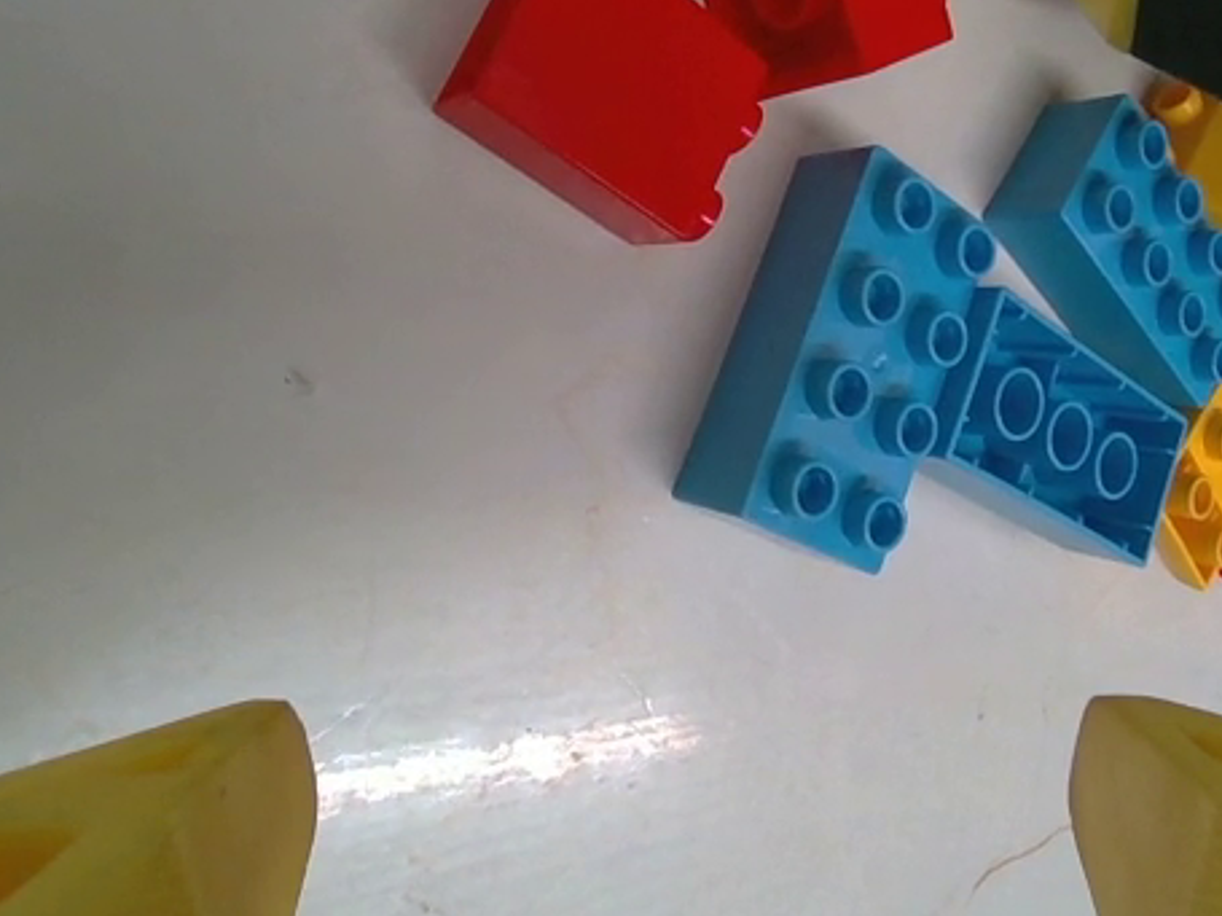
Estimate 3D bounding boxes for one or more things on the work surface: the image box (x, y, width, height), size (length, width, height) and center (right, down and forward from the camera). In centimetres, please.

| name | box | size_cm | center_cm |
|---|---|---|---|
| blue toy brick | [674, 148, 322, 424] | [6.1, 3.2, 2.4] | [3.7, -1.6, 17.2] |

